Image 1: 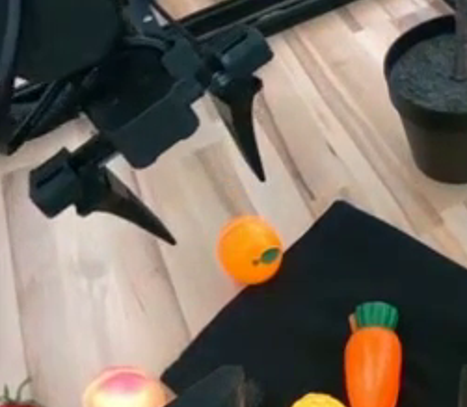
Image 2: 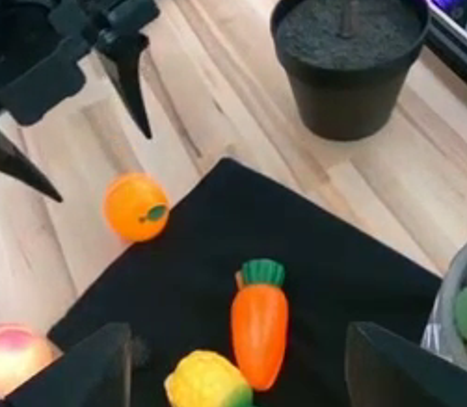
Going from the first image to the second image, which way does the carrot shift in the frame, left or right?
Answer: left
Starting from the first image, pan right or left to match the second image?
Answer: right
